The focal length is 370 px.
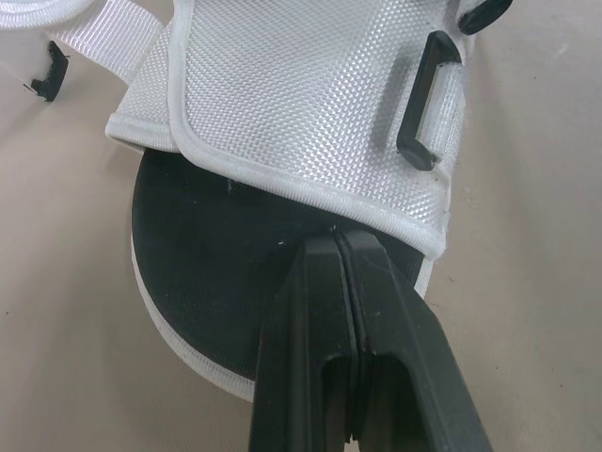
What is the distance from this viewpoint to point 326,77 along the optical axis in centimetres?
9.7

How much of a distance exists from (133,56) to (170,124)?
5.4cm

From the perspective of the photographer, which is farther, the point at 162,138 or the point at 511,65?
the point at 511,65

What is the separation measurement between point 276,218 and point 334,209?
0.02 metres

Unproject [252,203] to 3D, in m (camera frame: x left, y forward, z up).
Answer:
(0.014, 0.104, 0.006)

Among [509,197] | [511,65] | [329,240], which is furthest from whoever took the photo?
[511,65]

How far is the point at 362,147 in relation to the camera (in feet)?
0.31

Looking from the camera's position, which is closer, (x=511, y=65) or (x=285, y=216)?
(x=285, y=216)

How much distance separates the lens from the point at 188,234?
0.339 feet

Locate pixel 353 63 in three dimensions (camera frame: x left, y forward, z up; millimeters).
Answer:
(-13, 98, 43)

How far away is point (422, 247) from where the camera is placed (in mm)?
94

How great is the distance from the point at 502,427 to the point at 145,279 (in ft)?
0.34

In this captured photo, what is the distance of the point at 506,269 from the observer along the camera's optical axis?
4.78 inches

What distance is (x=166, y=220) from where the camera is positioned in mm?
107

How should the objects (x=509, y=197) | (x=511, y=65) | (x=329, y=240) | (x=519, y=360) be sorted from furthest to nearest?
(x=511, y=65) → (x=509, y=197) → (x=519, y=360) → (x=329, y=240)

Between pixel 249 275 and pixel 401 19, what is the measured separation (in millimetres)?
80

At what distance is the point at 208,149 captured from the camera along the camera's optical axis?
0.312ft

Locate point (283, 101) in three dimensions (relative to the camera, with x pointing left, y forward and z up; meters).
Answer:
(0.005, 0.096, 0.032)

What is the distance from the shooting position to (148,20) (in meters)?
0.14

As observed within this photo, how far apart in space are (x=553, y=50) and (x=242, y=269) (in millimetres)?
188

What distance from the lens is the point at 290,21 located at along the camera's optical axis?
10.3 cm

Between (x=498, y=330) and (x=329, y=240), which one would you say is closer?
(x=329, y=240)
